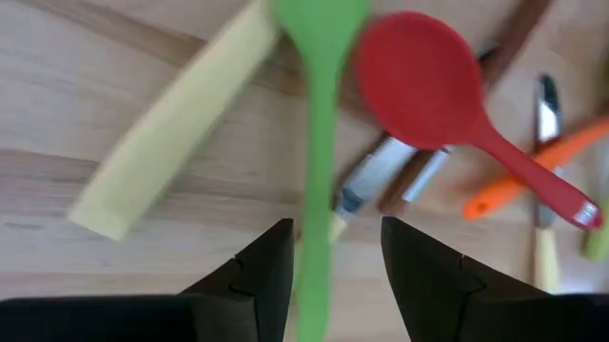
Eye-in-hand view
which closer to hand, the cream handle or the green utensil: The green utensil.
offset to the red spoon, gripper frame: Right 3.0 centimetres; up 4.9 centimetres; forward 1.9 centimetres.
